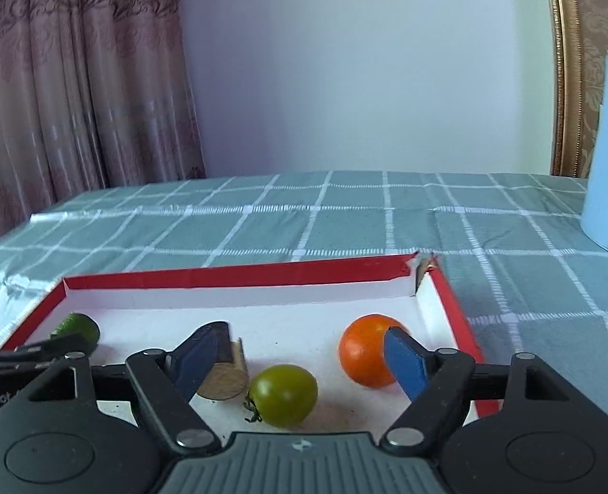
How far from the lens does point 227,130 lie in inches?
48.88

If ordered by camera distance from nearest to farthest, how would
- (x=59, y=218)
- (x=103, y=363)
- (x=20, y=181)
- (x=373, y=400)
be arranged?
1. (x=373, y=400)
2. (x=103, y=363)
3. (x=59, y=218)
4. (x=20, y=181)

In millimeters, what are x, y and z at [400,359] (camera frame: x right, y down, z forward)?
(33, 38, 115)

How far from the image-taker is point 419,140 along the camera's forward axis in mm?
980

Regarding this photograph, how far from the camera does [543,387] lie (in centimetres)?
7.2

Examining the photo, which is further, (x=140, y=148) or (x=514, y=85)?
(x=140, y=148)

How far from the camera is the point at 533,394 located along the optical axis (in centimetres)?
7.5

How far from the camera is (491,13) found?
711mm

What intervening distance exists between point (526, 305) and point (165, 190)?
58.1 centimetres

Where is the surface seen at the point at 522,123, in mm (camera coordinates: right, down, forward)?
(600, -339, 810)

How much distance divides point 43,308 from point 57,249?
220 millimetres

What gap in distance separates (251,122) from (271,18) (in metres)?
0.374

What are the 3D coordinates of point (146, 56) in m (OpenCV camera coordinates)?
(-0.545, -0.662, 1.030)

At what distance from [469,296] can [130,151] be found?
3.430 feet

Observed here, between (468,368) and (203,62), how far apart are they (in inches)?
52.82

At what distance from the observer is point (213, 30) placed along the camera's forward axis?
3.519 feet

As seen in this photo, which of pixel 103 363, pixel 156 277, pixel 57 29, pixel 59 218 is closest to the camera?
pixel 103 363

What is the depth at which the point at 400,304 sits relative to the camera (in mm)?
258

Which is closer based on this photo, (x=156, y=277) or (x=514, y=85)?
(x=156, y=277)

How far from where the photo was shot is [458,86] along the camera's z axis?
856 mm

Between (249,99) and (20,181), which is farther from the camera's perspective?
(249,99)

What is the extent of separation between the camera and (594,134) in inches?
25.26

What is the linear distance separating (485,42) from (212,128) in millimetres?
978
